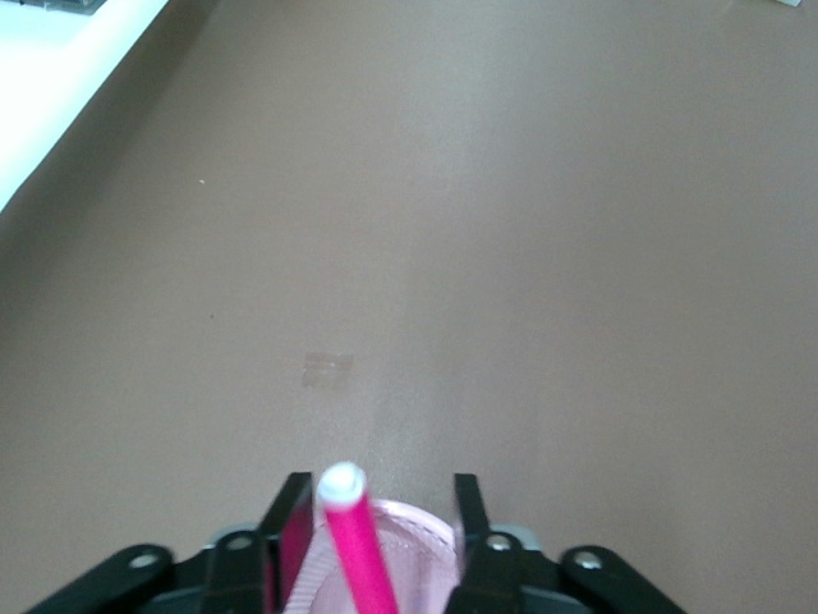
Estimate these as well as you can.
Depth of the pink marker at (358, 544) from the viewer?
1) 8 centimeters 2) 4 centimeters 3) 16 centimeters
3) 16 centimeters

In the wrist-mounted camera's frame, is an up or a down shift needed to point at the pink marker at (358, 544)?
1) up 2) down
2) down

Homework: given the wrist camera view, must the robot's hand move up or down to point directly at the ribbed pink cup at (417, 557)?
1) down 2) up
1) down

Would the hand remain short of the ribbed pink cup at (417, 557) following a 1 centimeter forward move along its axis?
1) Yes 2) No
1) Yes

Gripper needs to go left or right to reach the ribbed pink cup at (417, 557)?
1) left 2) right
2) right

